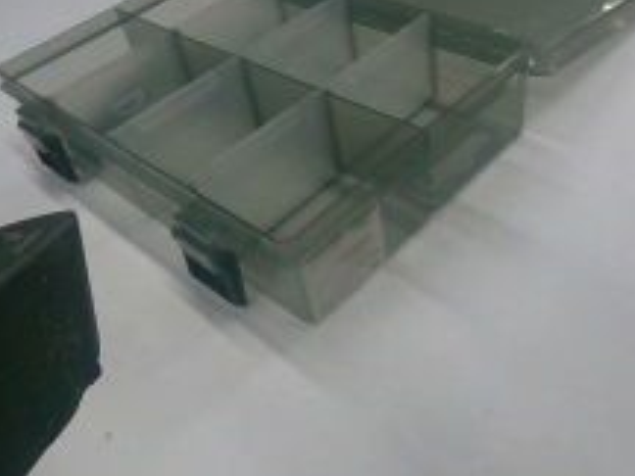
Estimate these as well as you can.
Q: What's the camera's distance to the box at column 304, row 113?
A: Around 23.3 centimeters.
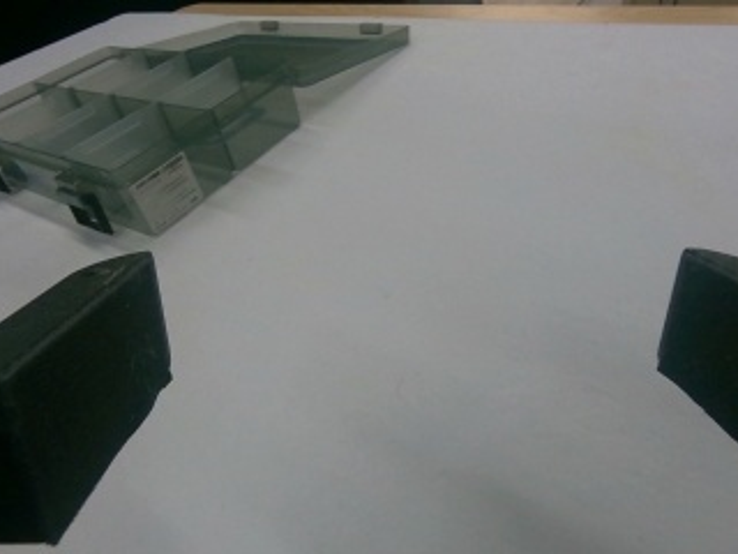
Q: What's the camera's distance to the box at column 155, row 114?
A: Around 29.3 centimeters.
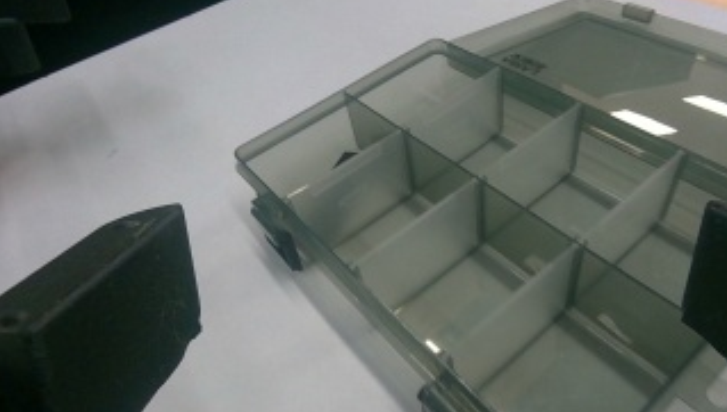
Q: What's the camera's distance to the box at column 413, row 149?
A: Around 22.7 centimeters.
